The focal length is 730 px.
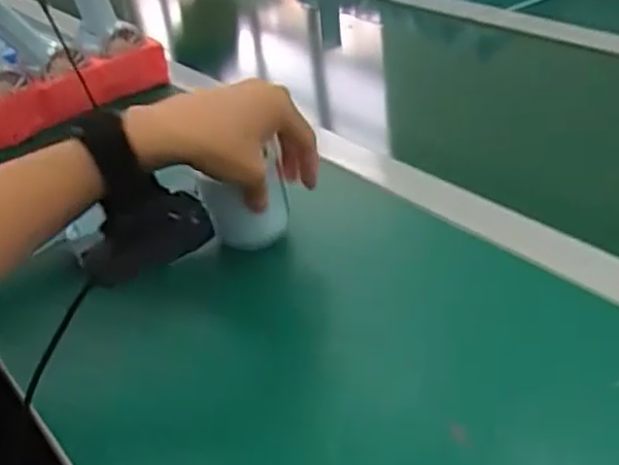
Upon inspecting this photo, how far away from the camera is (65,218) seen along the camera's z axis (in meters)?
0.407

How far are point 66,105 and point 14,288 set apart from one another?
0.824 ft

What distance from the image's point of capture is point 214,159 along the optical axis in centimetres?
41.3

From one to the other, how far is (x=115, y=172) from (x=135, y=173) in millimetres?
11

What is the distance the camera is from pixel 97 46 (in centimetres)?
77.5

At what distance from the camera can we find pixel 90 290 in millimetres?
464

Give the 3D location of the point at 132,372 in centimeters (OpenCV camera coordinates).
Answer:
(-12.0, 9.5, 48.4)

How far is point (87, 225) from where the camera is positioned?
499 mm

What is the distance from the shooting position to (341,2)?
3.652 feet

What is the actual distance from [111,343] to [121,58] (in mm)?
367

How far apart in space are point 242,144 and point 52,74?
405mm

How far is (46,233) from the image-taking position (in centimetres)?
41.1

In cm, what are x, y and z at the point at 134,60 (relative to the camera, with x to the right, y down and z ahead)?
(-17.8, -17.3, 74.8)

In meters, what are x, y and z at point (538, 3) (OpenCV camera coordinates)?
(0.276, -0.276, 0.917)

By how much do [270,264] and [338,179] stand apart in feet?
0.373

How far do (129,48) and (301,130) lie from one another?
0.376 metres

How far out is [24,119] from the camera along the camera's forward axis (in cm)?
67.6

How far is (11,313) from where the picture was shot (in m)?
0.504
